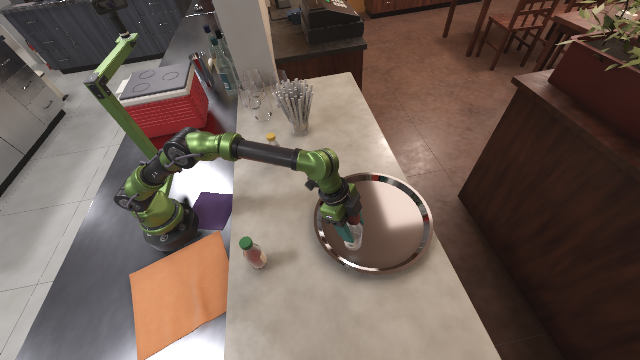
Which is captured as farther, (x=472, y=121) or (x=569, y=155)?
(x=472, y=121)

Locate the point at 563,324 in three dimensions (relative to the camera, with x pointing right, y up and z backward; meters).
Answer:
(1.200, -0.712, -1.260)

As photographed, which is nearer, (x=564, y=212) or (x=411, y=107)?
(x=564, y=212)

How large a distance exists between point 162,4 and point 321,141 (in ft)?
12.80

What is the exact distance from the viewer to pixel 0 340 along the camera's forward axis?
1576mm

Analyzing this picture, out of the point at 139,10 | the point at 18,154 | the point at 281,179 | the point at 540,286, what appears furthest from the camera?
the point at 139,10

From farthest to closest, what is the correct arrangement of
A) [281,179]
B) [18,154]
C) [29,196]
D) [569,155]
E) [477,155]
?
1. [18,154]
2. [29,196]
3. [477,155]
4. [569,155]
5. [281,179]

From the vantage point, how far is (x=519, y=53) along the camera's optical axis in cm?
321.2

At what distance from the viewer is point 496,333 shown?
4.538 ft

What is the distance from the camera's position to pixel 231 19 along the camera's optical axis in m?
1.15

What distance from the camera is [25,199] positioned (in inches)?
91.55

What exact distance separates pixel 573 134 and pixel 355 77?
4.272 ft

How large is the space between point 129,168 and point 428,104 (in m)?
2.65

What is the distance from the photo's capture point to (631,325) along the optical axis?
971mm

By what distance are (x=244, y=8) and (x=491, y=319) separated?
2.03 m

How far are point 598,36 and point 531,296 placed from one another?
4.224 feet

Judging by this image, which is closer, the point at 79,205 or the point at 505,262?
the point at 505,262

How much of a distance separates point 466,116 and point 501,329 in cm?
190.0

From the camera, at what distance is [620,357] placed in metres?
1.03

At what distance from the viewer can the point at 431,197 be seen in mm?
1969

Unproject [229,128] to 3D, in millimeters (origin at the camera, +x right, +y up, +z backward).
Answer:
(-448, 255, -1265)

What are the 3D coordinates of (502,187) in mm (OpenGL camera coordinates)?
(1060, -44, -1485)

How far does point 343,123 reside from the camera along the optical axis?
115.1 centimetres
